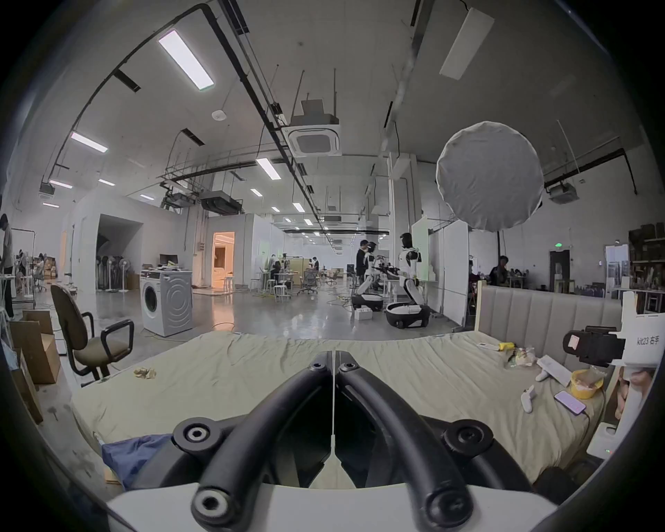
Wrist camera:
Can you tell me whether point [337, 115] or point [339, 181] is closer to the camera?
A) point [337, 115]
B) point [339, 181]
A
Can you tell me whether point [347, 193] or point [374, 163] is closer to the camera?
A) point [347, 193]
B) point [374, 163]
B
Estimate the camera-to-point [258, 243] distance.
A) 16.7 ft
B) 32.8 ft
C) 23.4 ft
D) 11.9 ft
C
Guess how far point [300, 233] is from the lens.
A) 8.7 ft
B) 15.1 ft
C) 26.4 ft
C
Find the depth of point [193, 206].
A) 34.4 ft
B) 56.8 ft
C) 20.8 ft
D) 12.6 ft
C
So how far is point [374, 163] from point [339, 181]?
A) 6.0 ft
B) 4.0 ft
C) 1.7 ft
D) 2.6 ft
A
